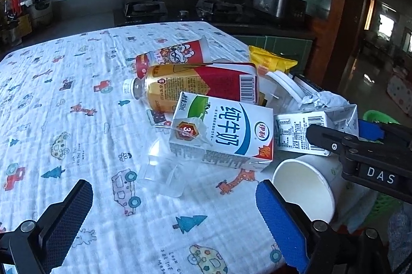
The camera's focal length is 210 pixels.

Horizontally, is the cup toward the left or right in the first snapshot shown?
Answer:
Right.
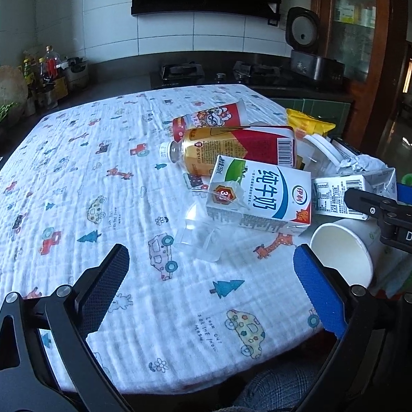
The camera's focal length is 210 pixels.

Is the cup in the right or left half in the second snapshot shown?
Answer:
Right.
